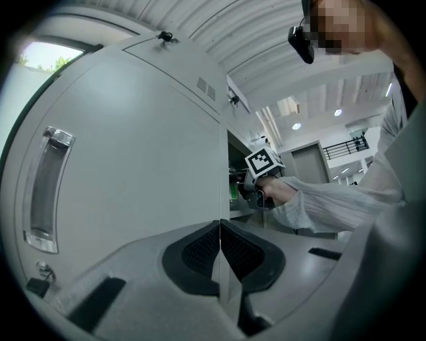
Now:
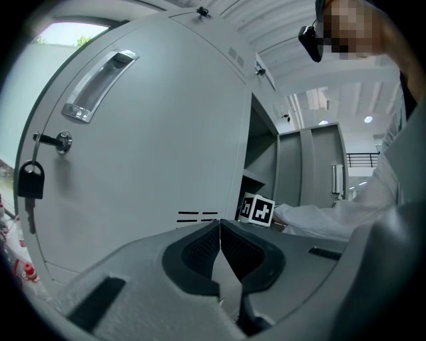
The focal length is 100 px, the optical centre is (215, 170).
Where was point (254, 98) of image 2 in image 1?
[230, 134]
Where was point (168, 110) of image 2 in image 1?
[129, 214]
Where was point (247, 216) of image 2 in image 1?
hidden
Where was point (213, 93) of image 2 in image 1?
[182, 157]
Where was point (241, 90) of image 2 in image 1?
[215, 133]
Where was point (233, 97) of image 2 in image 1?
[207, 149]
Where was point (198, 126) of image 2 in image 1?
[170, 215]
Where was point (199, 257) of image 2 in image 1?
on the gripper
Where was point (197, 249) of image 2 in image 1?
on the gripper
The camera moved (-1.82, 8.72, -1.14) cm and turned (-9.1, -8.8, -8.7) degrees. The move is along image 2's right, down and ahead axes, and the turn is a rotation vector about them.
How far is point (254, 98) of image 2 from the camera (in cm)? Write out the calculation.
Match in image 1: (230, 134)
Lens distortion: too large to triangulate
Depth by eye ≈ 25.5 cm
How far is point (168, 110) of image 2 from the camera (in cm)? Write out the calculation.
Match in image 1: (129, 214)
Lens distortion: too large to triangulate
Depth by eye ≈ 10.2 cm
